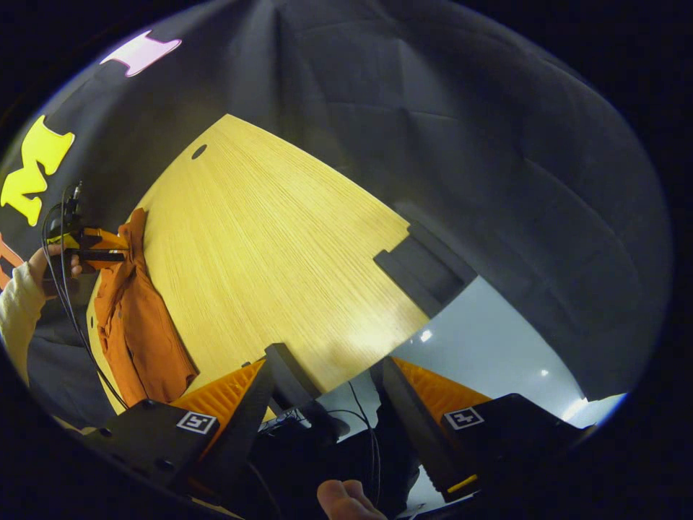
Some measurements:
distance from camera to the surface at <484, 135>	379 millimeters
distance camera to the surface at <295, 244>	251 millimeters
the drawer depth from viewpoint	No drawer in this image
the surface at <250, 243> to the shirt near <134, 318> straight line	340 millimeters
